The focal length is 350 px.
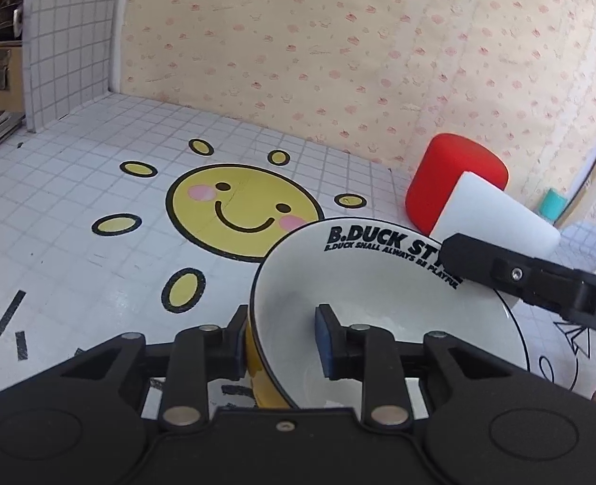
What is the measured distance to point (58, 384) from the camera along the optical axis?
60 mm

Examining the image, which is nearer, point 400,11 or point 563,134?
point 400,11

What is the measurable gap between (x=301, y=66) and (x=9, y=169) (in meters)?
0.300

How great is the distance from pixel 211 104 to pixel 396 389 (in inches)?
15.05

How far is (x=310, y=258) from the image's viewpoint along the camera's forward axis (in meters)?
0.153

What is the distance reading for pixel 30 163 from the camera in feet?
0.750

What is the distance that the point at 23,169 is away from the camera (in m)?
0.220

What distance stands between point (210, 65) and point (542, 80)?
37.2 cm

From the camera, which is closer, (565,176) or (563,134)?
(563,134)

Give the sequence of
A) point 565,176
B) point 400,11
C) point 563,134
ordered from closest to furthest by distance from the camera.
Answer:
point 400,11 → point 563,134 → point 565,176

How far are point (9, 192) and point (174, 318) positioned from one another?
172 millimetres

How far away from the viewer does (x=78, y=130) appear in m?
0.286

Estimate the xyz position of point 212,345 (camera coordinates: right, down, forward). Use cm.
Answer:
(-2.4, 3.0, 9.7)

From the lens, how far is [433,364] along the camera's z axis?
0.083 metres

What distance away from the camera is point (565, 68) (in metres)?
0.270

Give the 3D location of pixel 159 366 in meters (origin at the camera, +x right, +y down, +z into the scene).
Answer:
(-0.037, 0.034, 0.086)

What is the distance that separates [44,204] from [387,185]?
12.25 inches

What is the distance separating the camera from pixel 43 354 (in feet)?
0.422

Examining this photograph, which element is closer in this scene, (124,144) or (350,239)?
(350,239)

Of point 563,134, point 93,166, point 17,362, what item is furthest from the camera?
point 563,134

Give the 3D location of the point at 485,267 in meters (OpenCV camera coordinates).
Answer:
(0.085, 0.012, 0.144)

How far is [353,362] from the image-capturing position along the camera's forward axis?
9.6cm

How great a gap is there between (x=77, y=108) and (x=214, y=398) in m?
0.349
